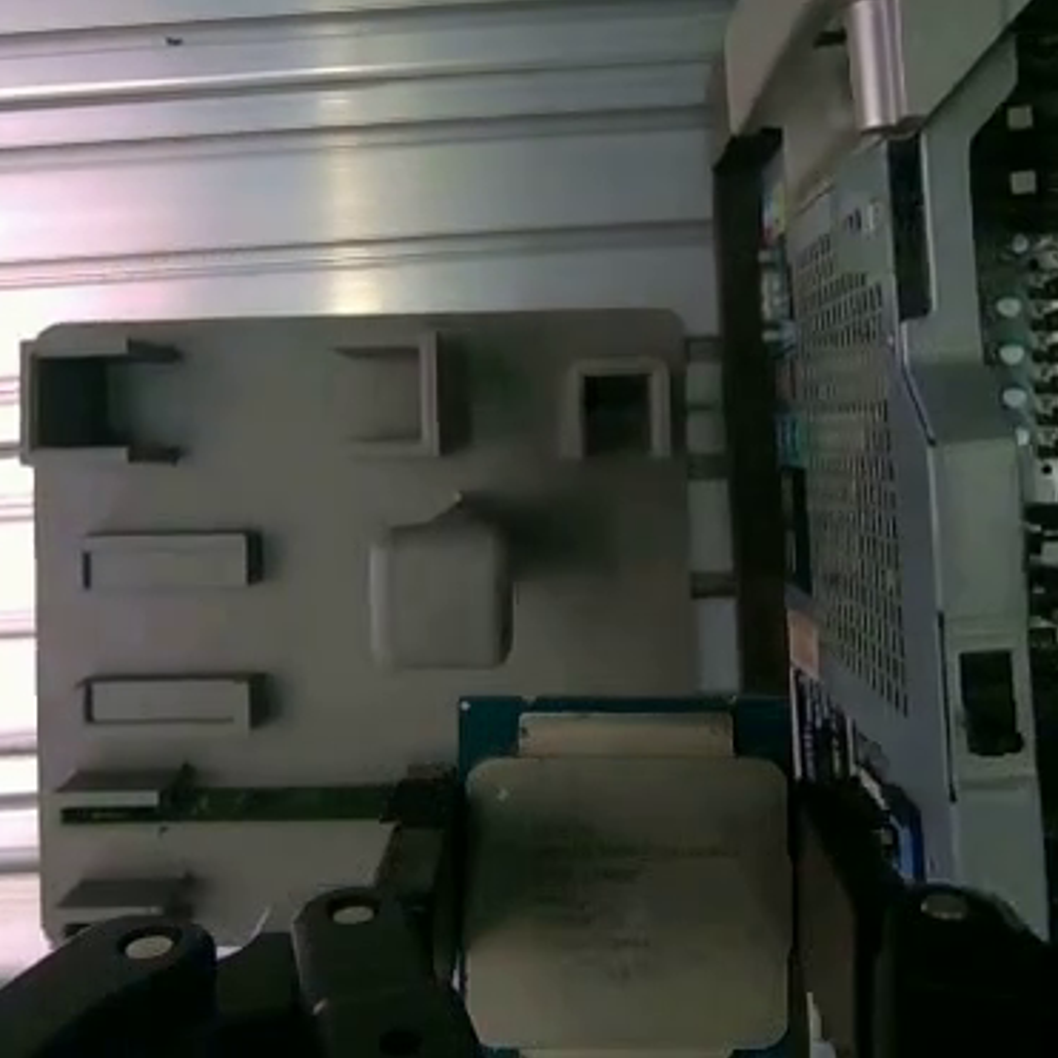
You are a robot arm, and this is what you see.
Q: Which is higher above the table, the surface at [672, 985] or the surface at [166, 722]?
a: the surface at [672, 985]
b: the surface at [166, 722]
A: a
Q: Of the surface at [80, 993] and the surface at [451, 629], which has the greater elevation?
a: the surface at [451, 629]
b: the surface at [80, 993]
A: b
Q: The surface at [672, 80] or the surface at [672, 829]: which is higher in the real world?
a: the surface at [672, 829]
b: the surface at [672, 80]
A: a
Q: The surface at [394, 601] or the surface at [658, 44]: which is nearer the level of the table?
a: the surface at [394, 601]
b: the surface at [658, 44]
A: b
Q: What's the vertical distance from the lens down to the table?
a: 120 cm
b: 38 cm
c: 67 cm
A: b
